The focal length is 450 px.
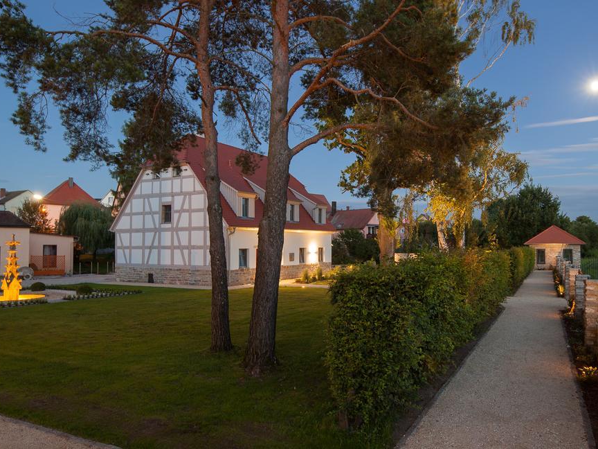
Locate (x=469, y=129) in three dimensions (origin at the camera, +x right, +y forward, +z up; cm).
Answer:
(281, 704, 156)

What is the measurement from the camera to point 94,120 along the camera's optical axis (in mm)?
9799

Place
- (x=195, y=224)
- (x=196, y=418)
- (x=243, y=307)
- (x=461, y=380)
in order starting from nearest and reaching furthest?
1. (x=196, y=418)
2. (x=461, y=380)
3. (x=243, y=307)
4. (x=195, y=224)

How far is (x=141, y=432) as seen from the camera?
5.53 m

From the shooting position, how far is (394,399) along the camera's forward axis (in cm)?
520

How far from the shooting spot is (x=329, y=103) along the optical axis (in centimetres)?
955

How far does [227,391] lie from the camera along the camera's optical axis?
6781 mm

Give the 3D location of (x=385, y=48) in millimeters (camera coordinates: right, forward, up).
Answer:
(1565, 7833, 3150)

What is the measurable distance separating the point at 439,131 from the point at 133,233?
72.5 feet

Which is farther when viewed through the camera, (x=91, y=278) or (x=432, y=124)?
(x=91, y=278)

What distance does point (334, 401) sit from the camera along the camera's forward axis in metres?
5.81

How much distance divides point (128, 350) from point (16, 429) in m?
3.78

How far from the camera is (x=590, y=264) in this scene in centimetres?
2666

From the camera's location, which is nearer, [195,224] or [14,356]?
[14,356]

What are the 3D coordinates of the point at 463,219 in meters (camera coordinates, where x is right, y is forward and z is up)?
(8.21, 21.39, 0.22)

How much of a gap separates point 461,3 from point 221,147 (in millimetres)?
15198

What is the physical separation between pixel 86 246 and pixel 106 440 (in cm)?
3589

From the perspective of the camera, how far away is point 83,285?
21.2 meters

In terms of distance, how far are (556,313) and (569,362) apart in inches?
240

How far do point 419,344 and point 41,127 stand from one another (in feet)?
26.3

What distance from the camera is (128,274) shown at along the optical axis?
1041 inches

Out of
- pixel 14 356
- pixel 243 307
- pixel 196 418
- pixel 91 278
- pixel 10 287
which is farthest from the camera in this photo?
pixel 91 278
